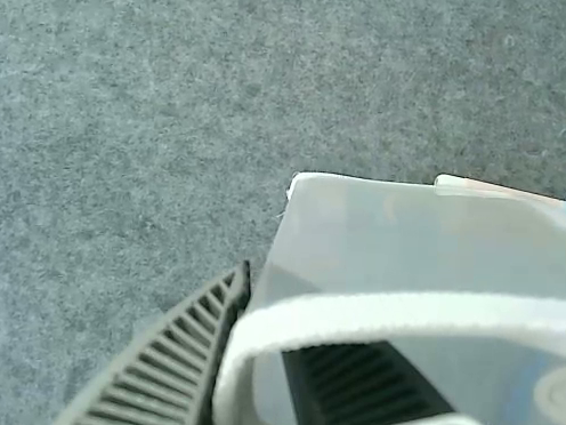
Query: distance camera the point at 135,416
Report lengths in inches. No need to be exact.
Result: Approximately 3 inches.
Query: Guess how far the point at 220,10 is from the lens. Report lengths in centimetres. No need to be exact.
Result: Looks like 32 centimetres.
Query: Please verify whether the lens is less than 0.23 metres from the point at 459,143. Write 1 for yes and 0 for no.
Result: 0
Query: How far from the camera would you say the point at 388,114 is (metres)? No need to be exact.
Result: That's 0.30 metres.
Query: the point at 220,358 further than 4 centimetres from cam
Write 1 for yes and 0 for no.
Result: 1
